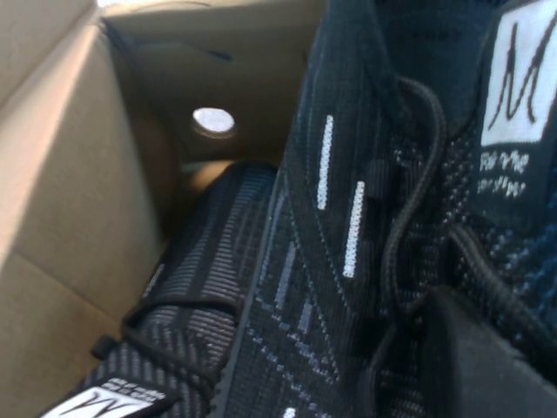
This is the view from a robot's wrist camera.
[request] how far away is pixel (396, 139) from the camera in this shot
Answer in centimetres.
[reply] 14.0cm
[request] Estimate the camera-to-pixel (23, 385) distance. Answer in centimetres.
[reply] 21.0cm
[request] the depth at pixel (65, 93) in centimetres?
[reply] 24.4cm
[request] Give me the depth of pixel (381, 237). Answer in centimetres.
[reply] 13.3cm
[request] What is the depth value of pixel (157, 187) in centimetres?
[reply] 32.4cm
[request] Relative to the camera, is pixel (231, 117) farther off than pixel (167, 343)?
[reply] Yes
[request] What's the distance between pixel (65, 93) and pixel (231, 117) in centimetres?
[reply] 10.7cm
